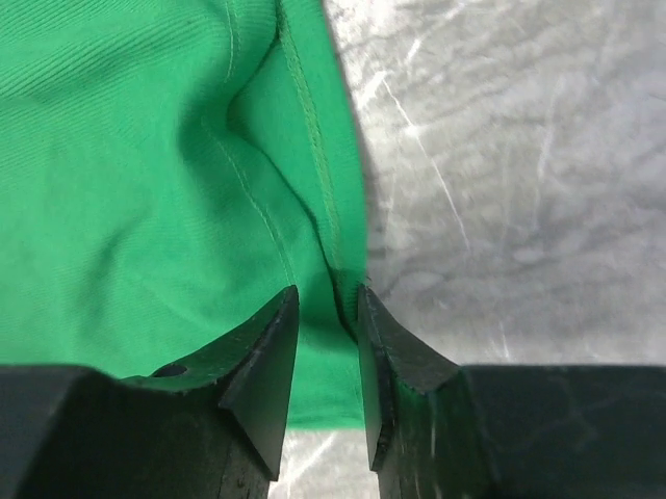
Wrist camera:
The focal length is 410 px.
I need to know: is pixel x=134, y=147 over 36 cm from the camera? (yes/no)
No.

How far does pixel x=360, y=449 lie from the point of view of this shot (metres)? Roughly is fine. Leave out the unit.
0.19

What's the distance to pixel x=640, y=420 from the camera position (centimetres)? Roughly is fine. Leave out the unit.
3

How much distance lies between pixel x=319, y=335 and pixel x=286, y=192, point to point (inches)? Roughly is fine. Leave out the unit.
2

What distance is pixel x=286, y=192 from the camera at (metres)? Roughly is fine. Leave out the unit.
0.15

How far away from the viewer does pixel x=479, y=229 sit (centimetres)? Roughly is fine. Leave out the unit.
15

